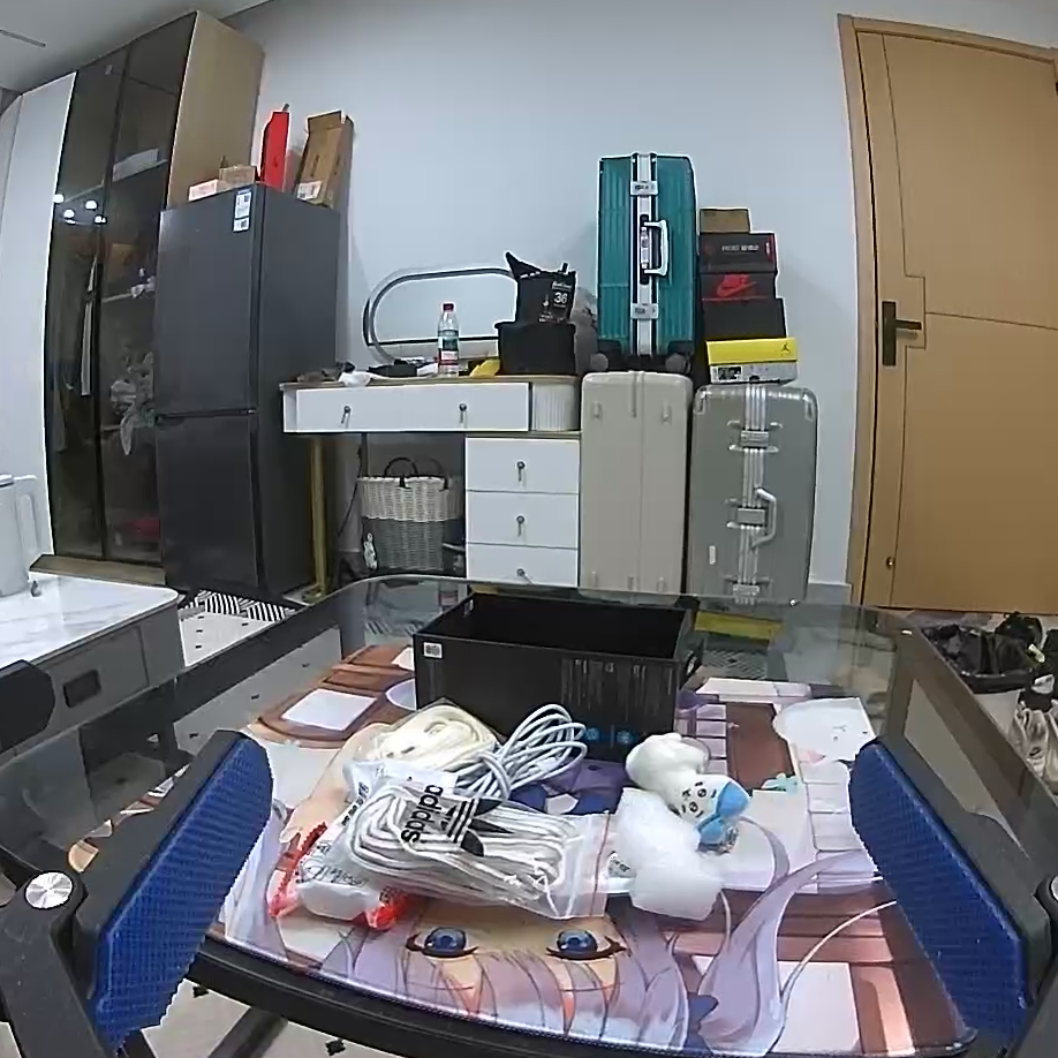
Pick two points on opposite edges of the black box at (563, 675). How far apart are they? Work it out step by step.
Physical size ≈ 17.6 cm
Opposite edges: (415, 669), (684, 681)
Size in the image = √((684 − 415)² + (681 − 669)²) = 269 px
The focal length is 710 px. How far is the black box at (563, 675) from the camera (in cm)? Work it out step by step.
Depth = focal length × physical size ÷ size in the image = 710 × 17.6 ÷ 269 = 46.5 cm
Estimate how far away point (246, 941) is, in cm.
25.1
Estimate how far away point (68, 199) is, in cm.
227.2
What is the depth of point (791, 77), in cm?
200.5
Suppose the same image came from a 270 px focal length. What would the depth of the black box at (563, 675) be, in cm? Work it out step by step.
Depth = focal length × physical size ÷ size in the image = 270 × 17.6 ÷ 269 = 17.7 cm
